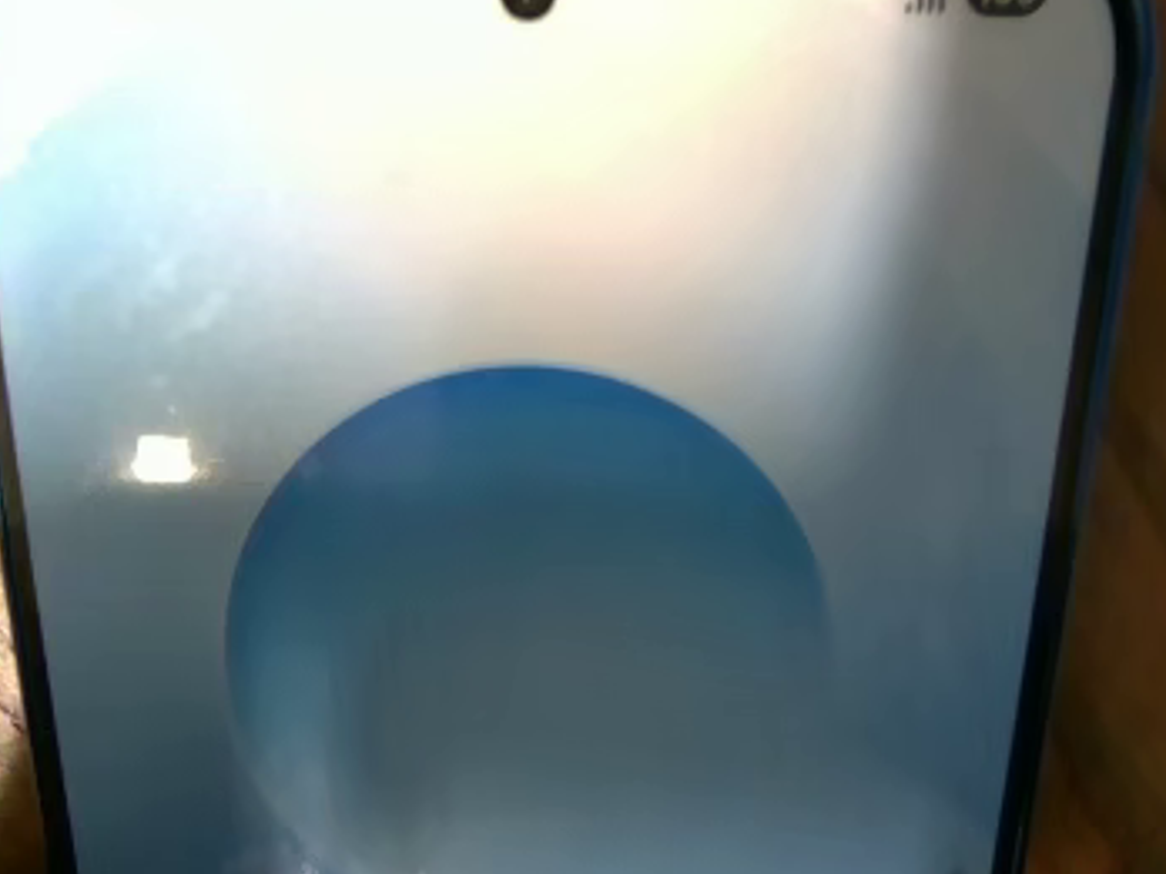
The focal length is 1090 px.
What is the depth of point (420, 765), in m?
0.081
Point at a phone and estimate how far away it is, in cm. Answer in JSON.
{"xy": [544, 289], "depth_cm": 6.9}
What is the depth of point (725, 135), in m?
0.066
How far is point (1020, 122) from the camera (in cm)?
6.6
